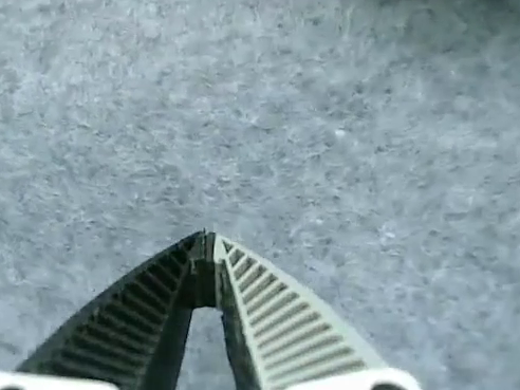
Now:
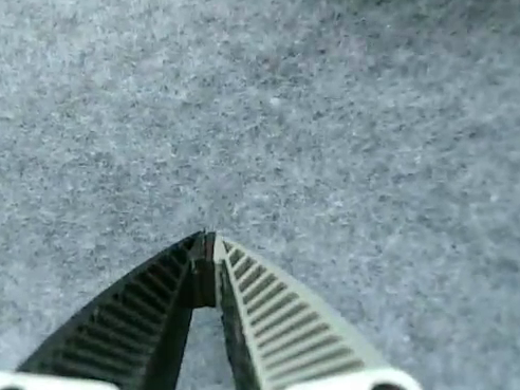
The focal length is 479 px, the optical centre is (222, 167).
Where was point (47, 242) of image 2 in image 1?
[107, 246]
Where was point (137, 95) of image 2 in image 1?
[211, 116]
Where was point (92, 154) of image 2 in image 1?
[161, 167]
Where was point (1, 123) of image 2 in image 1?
[79, 129]
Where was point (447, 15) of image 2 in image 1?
[511, 68]
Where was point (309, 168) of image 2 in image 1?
[364, 198]
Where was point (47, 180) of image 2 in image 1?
[113, 187]
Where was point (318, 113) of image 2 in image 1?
[379, 148]
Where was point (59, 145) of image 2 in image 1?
[131, 155]
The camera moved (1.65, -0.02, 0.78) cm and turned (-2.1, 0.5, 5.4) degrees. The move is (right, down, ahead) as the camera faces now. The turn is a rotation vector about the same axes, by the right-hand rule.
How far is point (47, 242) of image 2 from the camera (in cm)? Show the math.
Match in image 1: (107, 246)
Lens distortion: small
Corrected for the turn = (107, 246) rotated by (2.1, -0.5, -5.4) degrees = (110, 239)
Parallax in x = 110 - 47 = 63 px
Pixels from centre = 110 - 222 = -112 px
Depth = (focal length * move right - pixels from centre * move ahead) / parallax = (479 * 1.65 - (-112) * 0.78) / 63 = (790.35 - (-87.36)) / 63 = 877.71 / 63 = 13.9 cm
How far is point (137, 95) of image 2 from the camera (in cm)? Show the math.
Match in image 1: (211, 116)
Lens distortion: small
Corrected for the turn = (211, 116) rotated by (2.1, -0.5, -5.4) degrees = (201, 100)
Parallax in x = 201 - 137 = 64 px
Pixels from centre = 201 - 222 = -21 px
Depth = (focal length * move right - pixels from centre * move ahead) / parallax = (479 * 1.65 - (-21) * 0.78) / 64 = (790.35 - (-16.38)) / 64 = 806.73 / 64 = 12.6 cm
